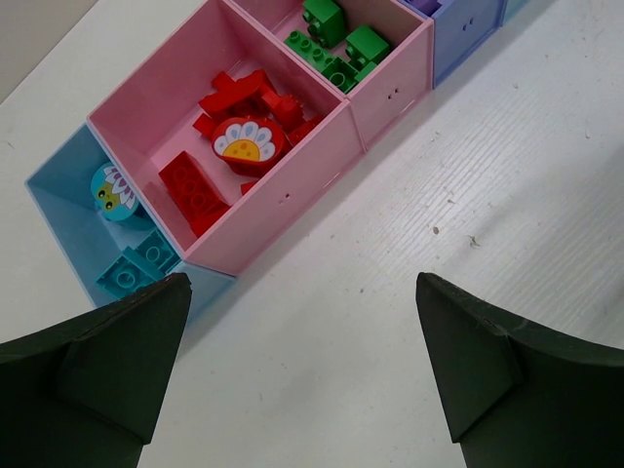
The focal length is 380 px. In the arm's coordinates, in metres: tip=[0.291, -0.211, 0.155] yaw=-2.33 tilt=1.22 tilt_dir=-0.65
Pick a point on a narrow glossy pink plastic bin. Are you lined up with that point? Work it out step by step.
Narrow glossy pink plastic bin: pixel (143, 122)
Going straight down, the gripper lands at: (363, 318)
Offset right in the image ≈ -0.182 m
Offset up in the image ≈ 0.175 m
Image right, in the arm's axes = (cos(yaw), sin(yaw)) = (cos(-2.33), sin(-2.33)) = (-0.688, -0.725)
Image up, in the arm's axes = (-sin(yaw), cos(yaw)) = (0.725, -0.688)
Move = offset right × image right + offset up × image up = -0.182 × (-0.688, -0.725) + 0.175 × (0.725, -0.688) = (0.252, 0.012) m
Goal = tip + move = (0.291, -0.211) + (0.252, 0.012) = (0.543, -0.199) m
Distance to move = √(0.252² + 0.012²) = 0.252 m
Lined up (within 0.02 m)? 0.252 ≥ 0.02, so no
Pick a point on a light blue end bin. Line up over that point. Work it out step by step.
Light blue end bin: pixel (94, 243)
Going straight down, the gripper lands at: (363, 318)
Offset right in the image ≈ -0.219 m
Offset up in the image ≈ 0.065 m
Image right, in the arm's axes = (cos(yaw), sin(yaw)) = (cos(-2.33), sin(-2.33)) = (-0.688, -0.725)
Image up, in the arm's axes = (-sin(yaw), cos(yaw)) = (0.725, -0.688)
Move = offset right × image right + offset up × image up = -0.219 × (-0.688, -0.725) + 0.065 × (0.725, -0.688) = (0.198, 0.114) m
Goal = tip + move = (0.291, -0.211) + (0.198, 0.114) = (0.489, -0.097) m
Distance to move = √(0.198² + 0.114²) = 0.228 m
Lined up already (within 0.02 m)? 0.228 ≥ 0.02, so no
